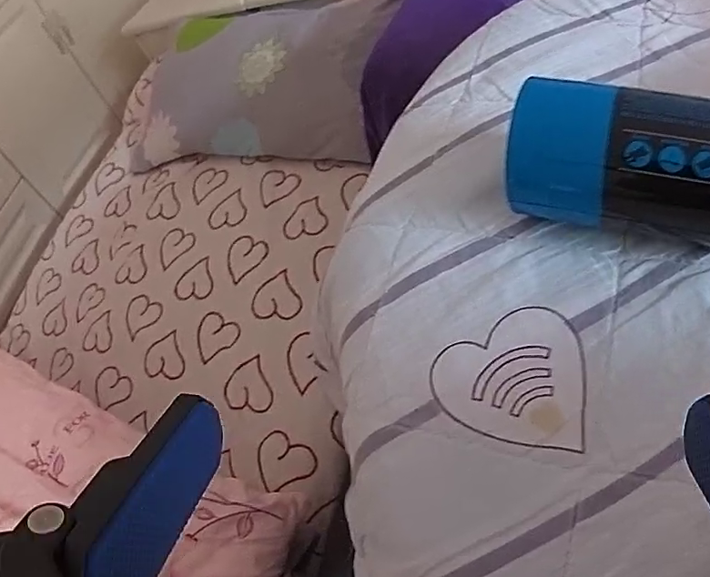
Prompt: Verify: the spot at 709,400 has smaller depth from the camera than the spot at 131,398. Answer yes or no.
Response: Yes.

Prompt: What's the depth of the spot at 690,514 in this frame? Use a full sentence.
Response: Measured from the camera, the spot at 690,514 is 0.161 m away.

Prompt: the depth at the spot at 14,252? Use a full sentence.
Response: The spot at 14,252 appears at a camera distance of 1.501 m.

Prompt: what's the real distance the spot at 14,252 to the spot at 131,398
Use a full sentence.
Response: Between the spot at 14,252 and the spot at 131,398, the distance is 0.974 m.

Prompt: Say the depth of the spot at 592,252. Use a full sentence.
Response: The photo places the spot at 592,252 at a depth of 0.233 m.

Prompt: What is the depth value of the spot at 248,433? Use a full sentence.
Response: The distance between the lens and the spot at 248,433 is 0.756 m.

